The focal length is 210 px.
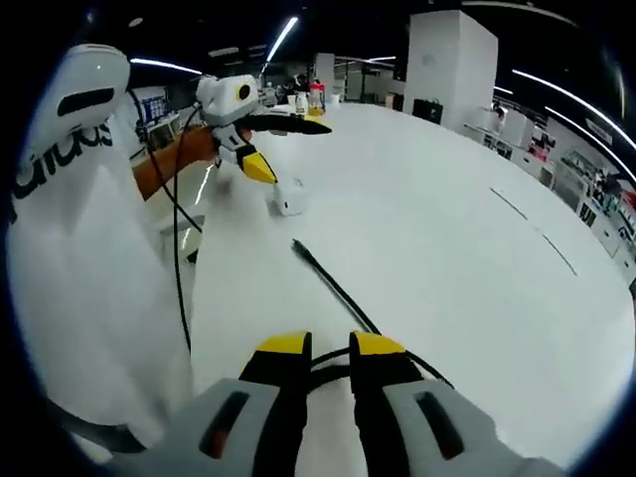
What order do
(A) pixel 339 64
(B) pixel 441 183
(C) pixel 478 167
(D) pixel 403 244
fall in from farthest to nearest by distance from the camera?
(A) pixel 339 64
(C) pixel 478 167
(B) pixel 441 183
(D) pixel 403 244

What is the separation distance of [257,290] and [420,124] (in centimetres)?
122.1

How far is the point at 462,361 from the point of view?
0.420 feet

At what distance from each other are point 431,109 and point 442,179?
2732 mm

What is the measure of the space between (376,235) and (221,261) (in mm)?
177

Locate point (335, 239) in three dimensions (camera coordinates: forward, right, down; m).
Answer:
(0.233, 0.006, -0.003)

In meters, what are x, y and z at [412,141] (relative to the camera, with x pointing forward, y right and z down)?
(0.612, 0.281, -0.344)

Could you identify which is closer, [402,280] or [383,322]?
[383,322]

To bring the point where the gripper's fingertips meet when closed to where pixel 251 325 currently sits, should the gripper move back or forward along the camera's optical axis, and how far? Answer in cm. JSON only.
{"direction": "forward", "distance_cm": 2.6}

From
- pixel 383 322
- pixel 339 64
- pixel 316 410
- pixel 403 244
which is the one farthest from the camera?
pixel 339 64

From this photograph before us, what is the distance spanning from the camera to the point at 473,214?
11.51 inches

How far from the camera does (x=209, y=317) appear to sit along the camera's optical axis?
154mm

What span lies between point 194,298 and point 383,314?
0.175m

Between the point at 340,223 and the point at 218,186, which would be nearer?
the point at 340,223

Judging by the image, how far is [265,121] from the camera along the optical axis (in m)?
0.266

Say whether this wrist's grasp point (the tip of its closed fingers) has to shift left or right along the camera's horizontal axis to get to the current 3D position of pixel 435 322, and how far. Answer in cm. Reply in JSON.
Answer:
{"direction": "right", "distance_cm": 8.2}

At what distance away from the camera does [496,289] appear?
0.591 ft

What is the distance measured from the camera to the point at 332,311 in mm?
168

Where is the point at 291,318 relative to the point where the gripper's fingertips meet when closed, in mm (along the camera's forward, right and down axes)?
(34, -43, 6)

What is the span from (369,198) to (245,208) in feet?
0.589

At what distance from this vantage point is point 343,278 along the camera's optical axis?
0.194m

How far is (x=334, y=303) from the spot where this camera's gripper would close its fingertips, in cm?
4.7

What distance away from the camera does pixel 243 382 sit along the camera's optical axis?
0.208 feet

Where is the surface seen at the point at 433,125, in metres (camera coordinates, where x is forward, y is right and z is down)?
(1.035, 0.642, -0.727)

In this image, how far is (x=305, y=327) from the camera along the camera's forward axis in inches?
6.15

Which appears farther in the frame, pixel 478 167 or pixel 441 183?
pixel 478 167

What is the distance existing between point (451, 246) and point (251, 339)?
241mm
